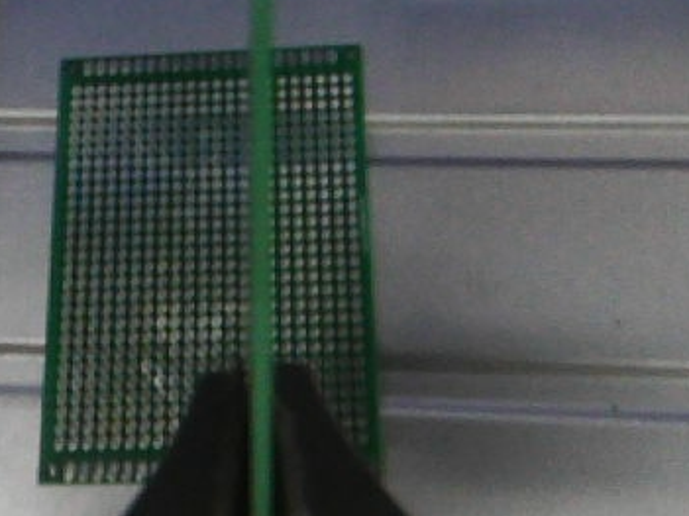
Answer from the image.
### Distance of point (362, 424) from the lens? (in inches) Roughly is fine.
Approximately 7 inches.

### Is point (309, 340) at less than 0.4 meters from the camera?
Yep

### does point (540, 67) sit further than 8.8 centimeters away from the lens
Yep

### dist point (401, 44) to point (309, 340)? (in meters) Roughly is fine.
Best guess: 0.06 meters.

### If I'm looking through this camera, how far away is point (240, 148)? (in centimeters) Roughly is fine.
About 18 centimeters.

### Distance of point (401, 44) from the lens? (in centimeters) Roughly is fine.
19 centimeters.

